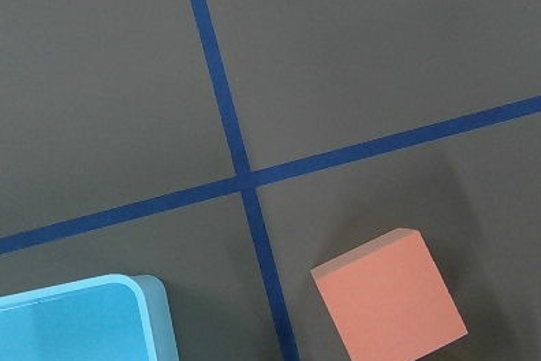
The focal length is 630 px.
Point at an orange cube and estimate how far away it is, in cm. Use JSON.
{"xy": [385, 293], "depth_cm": 34.1}
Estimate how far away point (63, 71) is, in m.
0.416
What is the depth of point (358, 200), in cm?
40.5
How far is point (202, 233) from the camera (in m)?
0.406
